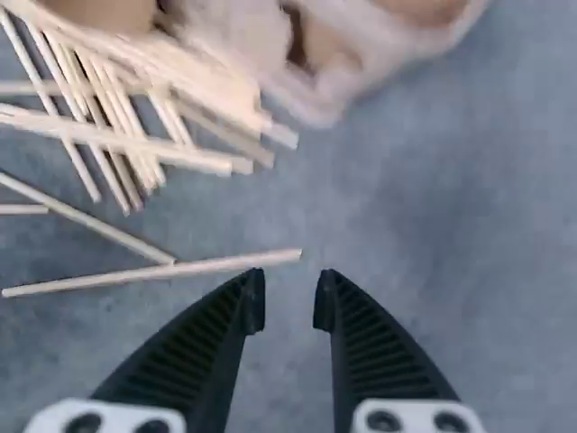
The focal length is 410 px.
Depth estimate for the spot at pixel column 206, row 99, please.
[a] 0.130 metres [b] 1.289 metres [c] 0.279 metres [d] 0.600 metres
c
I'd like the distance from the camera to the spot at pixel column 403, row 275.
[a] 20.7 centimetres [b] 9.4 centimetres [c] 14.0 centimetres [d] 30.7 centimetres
d
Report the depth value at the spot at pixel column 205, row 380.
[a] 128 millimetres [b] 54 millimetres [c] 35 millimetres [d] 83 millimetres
d
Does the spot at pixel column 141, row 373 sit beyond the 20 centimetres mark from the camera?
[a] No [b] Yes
a
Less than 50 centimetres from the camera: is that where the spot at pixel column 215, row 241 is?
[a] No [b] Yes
b
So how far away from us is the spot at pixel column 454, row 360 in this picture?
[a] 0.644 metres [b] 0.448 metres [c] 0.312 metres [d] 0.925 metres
c
